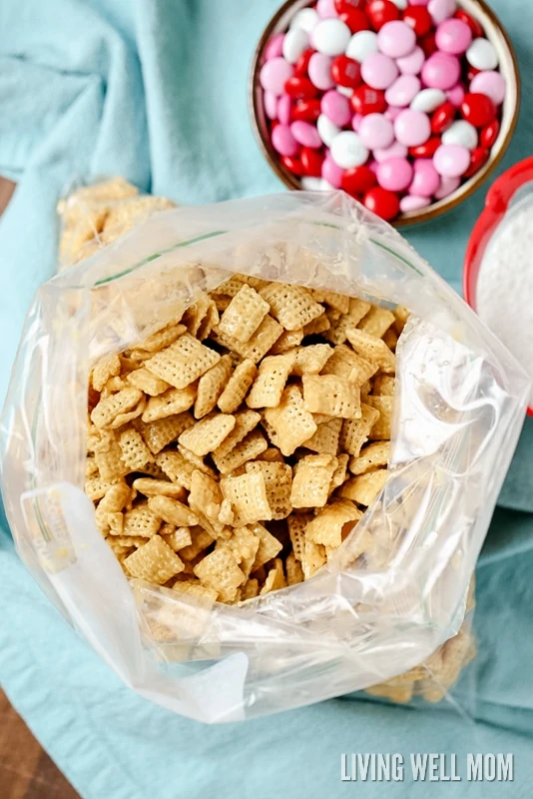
What's the camera's distance to the coated cereal piece at (183,362), in cm? No need to be exact. Tell me briefly.
Answer:
The camera sees the coated cereal piece at (183,362) at a depth of 43 centimeters.
